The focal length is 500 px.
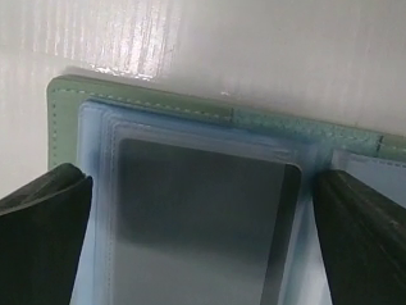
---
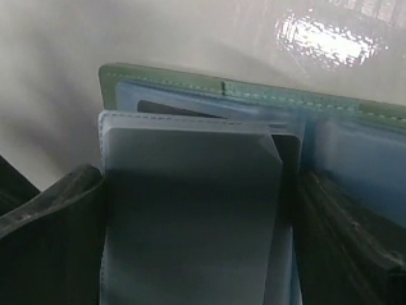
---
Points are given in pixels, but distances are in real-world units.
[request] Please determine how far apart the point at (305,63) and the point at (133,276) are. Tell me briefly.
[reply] My estimate is 8.2 cm.
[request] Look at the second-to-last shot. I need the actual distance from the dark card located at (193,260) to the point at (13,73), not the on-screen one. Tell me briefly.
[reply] They're about 8.2 cm apart.
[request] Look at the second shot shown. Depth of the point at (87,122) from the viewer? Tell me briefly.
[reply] Roughly 21.4 cm from the viewpoint.
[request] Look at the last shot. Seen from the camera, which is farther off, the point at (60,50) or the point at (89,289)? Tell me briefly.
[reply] The point at (60,50), by depth.
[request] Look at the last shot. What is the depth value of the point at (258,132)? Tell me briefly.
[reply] That's 13.9 cm.
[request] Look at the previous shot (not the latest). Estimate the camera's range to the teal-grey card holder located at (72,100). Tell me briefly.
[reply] Close to 15.6 cm.
